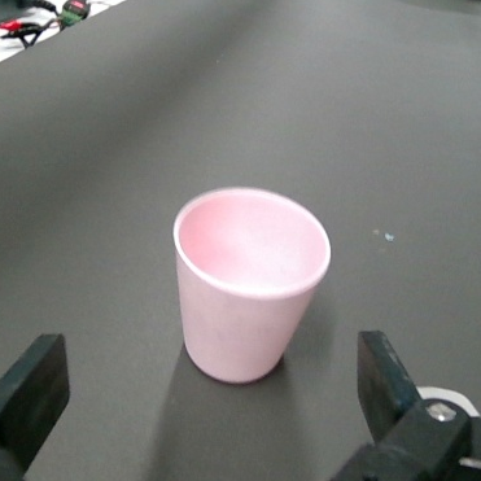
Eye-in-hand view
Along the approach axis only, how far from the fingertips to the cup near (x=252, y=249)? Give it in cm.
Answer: Roughly 12 cm
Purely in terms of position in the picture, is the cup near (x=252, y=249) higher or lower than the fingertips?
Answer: Higher
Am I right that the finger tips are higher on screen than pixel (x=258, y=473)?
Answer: Yes
